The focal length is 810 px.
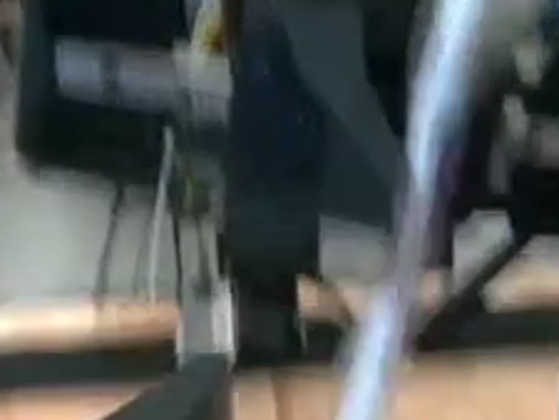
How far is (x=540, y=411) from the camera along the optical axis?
678 millimetres

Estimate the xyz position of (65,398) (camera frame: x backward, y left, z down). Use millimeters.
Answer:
(-716, 188, 168)

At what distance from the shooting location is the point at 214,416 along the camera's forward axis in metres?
0.094

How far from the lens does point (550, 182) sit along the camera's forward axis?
254 millimetres

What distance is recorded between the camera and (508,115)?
247 mm

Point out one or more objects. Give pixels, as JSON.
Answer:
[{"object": "held toothbrush", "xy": [433, 120]}]

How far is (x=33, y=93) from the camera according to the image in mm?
236

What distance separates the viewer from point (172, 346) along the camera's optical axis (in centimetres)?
75.0

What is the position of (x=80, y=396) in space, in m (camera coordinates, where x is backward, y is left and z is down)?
(-0.721, 0.176, 0.167)

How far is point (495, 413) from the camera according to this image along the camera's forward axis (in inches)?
26.66

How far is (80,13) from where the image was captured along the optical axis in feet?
0.771
